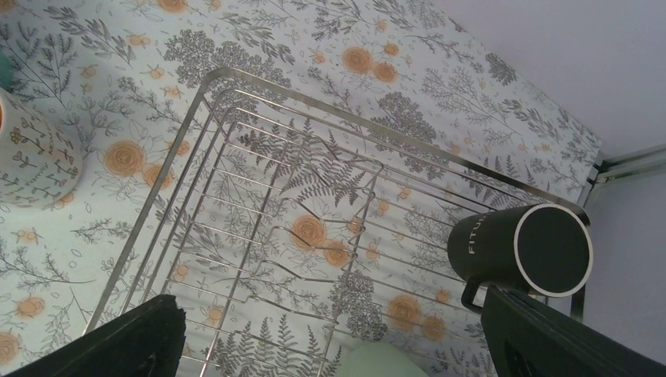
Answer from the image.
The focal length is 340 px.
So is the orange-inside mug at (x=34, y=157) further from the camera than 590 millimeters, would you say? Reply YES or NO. NO.
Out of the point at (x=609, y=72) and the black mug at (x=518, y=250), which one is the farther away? The point at (x=609, y=72).
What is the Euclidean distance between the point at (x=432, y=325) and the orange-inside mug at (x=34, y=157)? 425 millimeters.
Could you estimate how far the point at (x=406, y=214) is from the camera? 420 millimeters.
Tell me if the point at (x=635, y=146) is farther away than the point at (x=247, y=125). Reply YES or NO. YES.
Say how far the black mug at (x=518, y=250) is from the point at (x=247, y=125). 308 millimeters.
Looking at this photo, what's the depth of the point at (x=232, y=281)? 360 millimeters.
